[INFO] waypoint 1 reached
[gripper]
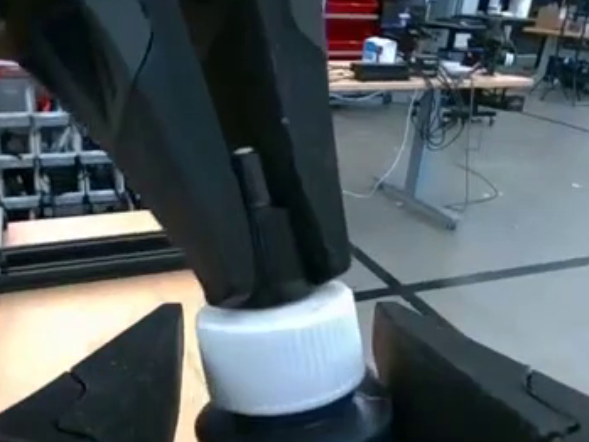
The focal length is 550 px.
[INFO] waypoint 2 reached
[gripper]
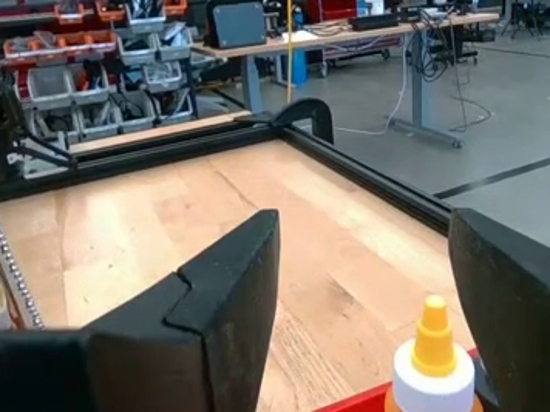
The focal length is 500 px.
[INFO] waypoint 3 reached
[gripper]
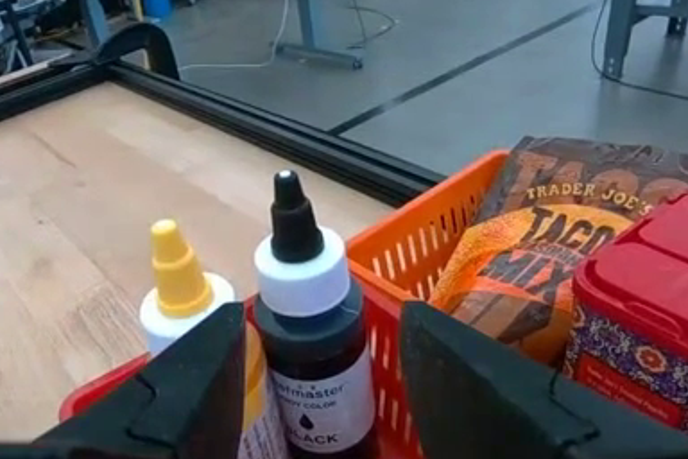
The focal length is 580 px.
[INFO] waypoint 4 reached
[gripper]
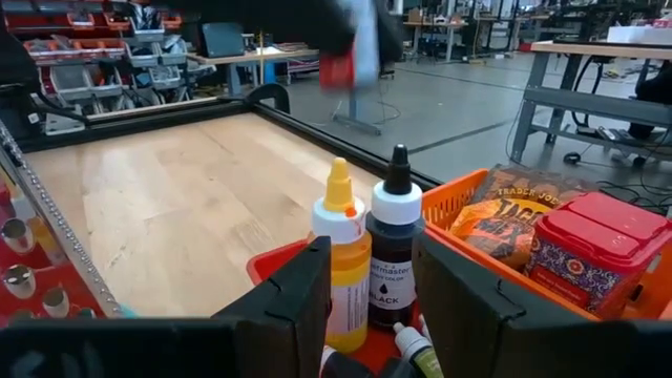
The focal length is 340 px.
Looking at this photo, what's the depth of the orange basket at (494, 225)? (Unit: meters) 0.247
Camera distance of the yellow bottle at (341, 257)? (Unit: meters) 0.166
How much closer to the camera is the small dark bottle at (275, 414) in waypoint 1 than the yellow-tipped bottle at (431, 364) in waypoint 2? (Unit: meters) 0.080
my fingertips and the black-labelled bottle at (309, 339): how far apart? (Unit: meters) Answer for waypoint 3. 0.059
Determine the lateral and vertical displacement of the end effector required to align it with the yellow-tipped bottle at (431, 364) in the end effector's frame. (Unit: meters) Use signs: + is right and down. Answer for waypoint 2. (+0.028, +0.069)
